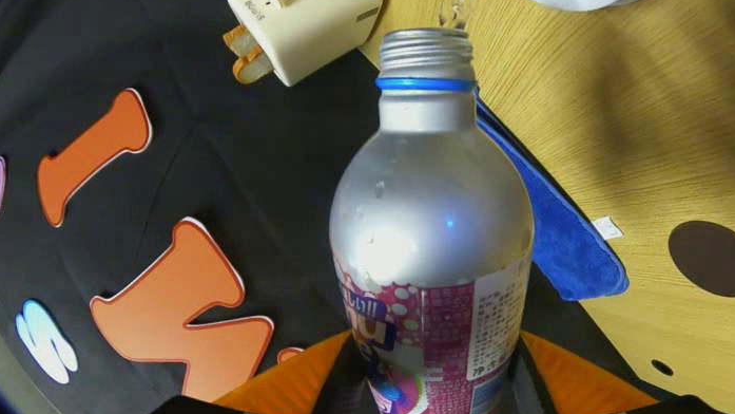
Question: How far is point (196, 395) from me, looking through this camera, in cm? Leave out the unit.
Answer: 48.2

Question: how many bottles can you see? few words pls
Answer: One bottle

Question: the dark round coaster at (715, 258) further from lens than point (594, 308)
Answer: No.

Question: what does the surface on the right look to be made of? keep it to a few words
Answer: Light wood or wood-effect laminate

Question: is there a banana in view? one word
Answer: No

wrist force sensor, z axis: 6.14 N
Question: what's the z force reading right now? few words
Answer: 6.14 N

